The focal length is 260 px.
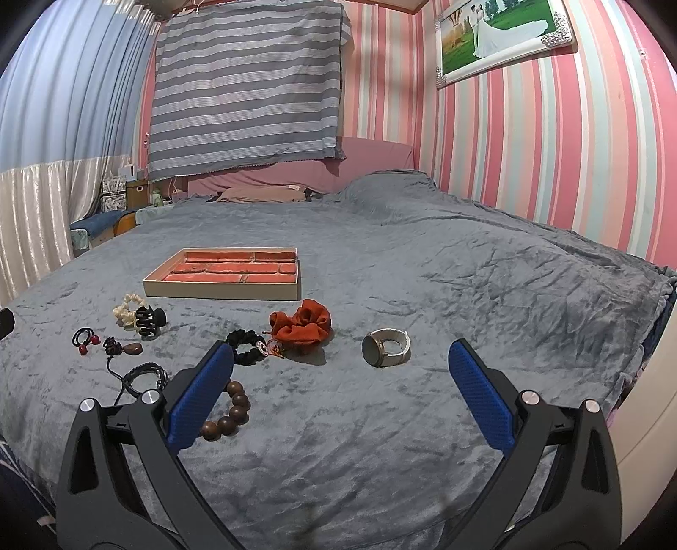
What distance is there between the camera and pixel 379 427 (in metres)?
0.235

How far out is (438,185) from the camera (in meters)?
1.838

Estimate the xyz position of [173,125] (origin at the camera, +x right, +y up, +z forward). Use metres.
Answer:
(-1.432, 1.247, 1.687)

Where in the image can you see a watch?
(385, 348)

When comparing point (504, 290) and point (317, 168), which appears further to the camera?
point (317, 168)

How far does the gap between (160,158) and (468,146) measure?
244.5 cm

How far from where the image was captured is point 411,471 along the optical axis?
181mm

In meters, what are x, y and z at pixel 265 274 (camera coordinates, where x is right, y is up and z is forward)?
(-0.170, -0.011, 0.598)

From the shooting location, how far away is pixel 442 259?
2.028 ft

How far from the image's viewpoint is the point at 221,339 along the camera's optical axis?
14.13 inches

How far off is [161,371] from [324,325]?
238 millimetres

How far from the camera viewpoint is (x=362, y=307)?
47.1cm

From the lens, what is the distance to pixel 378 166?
2.130 meters

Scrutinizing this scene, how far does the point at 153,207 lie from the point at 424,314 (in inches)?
91.41

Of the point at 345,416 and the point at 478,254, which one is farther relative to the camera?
the point at 478,254

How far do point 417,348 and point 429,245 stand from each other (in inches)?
15.93

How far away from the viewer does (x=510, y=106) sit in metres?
0.970

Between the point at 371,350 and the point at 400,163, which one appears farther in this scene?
the point at 400,163

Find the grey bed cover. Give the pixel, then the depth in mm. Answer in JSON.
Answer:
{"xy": [466, 275], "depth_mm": 538}
